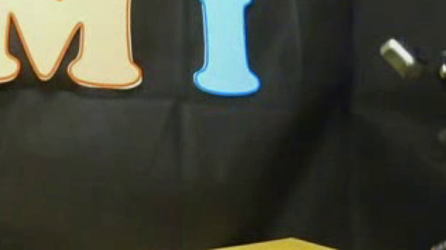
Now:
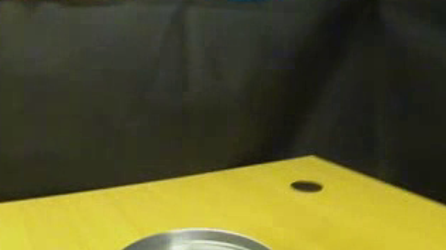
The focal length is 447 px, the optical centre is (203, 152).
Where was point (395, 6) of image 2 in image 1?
[365, 98]
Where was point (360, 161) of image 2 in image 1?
[336, 240]
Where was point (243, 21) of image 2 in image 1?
[230, 117]
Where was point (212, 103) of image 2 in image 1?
[203, 188]
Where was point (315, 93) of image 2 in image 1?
[295, 180]
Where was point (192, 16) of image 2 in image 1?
[186, 111]
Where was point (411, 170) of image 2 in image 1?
[385, 246]
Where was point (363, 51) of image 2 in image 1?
[337, 140]
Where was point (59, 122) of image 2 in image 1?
[69, 199]
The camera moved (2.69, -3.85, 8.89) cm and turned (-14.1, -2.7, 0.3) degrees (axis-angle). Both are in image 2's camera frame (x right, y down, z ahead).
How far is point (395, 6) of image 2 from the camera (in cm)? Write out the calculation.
Match in image 1: (365, 98)
Lens distortion: too large to triangulate
Estimated depth ~ 86.8 cm
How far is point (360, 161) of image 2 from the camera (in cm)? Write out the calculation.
Match in image 1: (336, 240)
Lens distortion: too large to triangulate
Estimated depth ~ 101.6 cm
